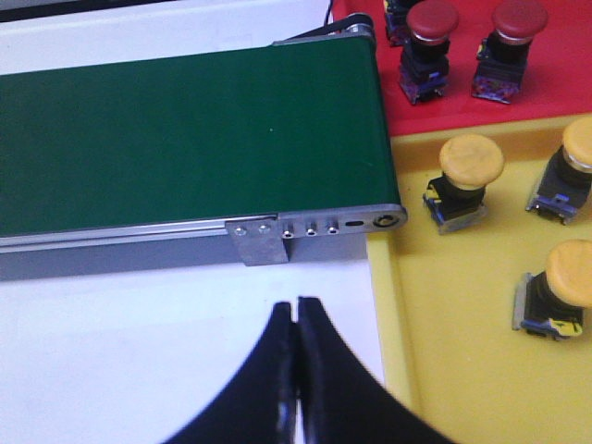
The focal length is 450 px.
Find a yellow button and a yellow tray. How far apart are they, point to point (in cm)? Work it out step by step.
Yellow button: pixel (472, 159), depth ≈ 27.9 cm
Yellow tray: pixel (486, 381), depth ≈ 28.7 cm
Offset in the image plane ≈ 13.8 cm
Depth offset = 28.7 - 27.9 = 0.8 cm
Straight-line distance = √(offset in the image plane² + depth offset²) = √(13.8² + 0.8²) = 13.8 cm
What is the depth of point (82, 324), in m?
0.337
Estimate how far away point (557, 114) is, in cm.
34.4
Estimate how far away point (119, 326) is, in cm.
33.3
